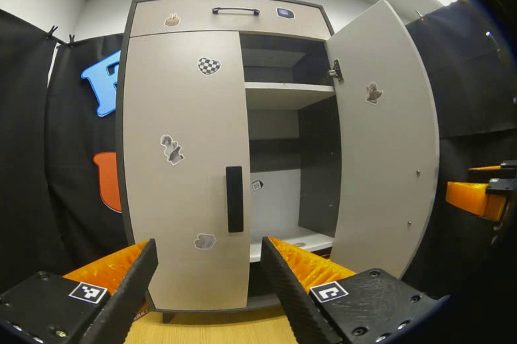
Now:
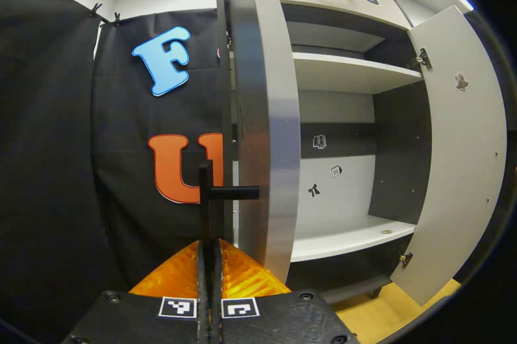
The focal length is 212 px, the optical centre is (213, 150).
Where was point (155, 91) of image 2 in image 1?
[99, 112]
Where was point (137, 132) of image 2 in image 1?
[84, 150]
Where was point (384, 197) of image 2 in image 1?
[309, 210]
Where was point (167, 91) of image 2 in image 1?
[109, 112]
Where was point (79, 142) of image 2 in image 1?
[36, 158]
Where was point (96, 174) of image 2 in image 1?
[51, 187]
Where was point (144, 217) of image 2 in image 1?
[93, 226]
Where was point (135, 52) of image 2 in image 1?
[84, 74]
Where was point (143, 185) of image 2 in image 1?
[90, 197]
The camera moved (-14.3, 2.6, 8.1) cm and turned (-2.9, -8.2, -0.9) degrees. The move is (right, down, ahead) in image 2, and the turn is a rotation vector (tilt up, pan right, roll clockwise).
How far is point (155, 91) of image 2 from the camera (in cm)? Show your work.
Same point in image 1: (99, 112)
Lens distortion: too large to triangulate
Depth by eye ≈ 79.2 cm
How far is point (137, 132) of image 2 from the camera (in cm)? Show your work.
Same point in image 1: (84, 150)
Lens distortion: too large to triangulate
Depth by eye ≈ 79.3 cm
